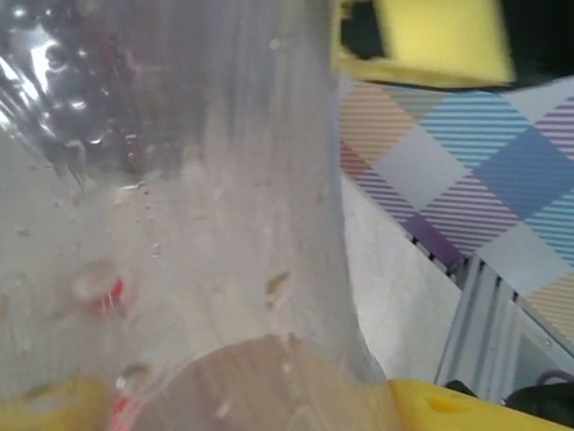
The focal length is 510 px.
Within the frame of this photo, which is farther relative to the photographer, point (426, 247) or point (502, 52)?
point (426, 247)

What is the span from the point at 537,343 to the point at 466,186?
0.213 m

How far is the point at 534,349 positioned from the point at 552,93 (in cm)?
30.4

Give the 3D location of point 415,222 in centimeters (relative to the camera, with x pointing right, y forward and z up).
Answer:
(17.2, 70.2, -1.0)

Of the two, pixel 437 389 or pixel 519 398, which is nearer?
pixel 437 389

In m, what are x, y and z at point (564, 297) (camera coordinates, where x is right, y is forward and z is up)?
(0.347, 0.668, -0.103)

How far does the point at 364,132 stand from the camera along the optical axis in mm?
668

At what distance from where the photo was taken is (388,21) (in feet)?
0.421

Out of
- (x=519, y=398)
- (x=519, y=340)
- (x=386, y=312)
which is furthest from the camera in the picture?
(x=519, y=340)

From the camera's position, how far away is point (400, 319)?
0.534 m

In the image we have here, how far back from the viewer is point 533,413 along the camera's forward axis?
0.381 m

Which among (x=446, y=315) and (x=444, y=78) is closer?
(x=444, y=78)

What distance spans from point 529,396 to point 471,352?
0.177 metres

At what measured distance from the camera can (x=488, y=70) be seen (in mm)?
142

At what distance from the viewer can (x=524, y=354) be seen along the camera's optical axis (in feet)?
2.049

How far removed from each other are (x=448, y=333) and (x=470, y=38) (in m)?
0.477

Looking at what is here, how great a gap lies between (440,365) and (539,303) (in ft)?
0.765

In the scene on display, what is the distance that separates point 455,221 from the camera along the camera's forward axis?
67.7 cm

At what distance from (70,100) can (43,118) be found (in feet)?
0.056

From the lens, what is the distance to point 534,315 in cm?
68.2

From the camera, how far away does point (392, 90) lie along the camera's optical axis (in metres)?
0.628

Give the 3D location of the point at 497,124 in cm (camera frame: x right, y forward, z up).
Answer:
(23.8, 59.9, 10.3)

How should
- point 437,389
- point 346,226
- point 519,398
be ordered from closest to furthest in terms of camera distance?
point 437,389 < point 519,398 < point 346,226
